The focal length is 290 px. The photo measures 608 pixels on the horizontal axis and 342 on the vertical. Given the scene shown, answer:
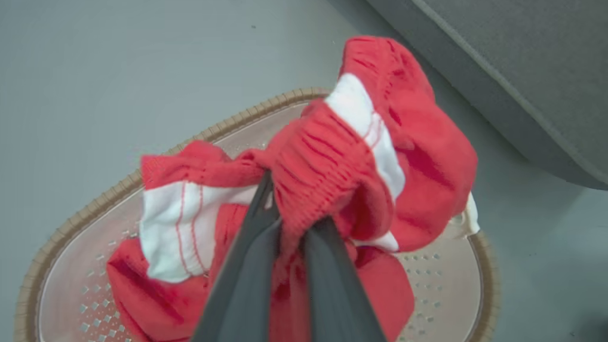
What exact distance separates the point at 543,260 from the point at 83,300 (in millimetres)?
521

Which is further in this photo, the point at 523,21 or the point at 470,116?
the point at 470,116

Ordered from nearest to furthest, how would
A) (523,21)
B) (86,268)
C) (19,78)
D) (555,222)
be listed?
1. (86,268)
2. (523,21)
3. (19,78)
4. (555,222)

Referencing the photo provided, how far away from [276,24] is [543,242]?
0.49 metres

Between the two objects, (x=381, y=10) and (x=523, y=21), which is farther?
(x=381, y=10)

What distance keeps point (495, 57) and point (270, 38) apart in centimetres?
29.0

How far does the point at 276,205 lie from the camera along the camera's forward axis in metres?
0.08

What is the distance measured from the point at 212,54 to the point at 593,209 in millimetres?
601

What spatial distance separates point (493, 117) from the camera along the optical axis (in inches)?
15.68

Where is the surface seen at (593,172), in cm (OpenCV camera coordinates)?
(31.1, 0.2, 32.4)

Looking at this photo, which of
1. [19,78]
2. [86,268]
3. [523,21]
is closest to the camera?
[86,268]

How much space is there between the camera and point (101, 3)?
406 millimetres

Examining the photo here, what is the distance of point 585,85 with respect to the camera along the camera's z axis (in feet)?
0.90

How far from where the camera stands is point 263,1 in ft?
1.48

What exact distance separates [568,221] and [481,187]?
138mm

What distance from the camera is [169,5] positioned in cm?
42.3

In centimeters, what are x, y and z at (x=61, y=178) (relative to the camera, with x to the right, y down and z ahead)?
(-30.1, 1.0, 33.5)

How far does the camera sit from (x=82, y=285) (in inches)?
7.60

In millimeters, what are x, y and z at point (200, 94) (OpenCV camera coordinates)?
(-142, -106, 393)

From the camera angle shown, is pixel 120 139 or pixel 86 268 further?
pixel 120 139

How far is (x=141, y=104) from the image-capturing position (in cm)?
37.5

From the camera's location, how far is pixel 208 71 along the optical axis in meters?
0.40

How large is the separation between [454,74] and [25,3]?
638mm
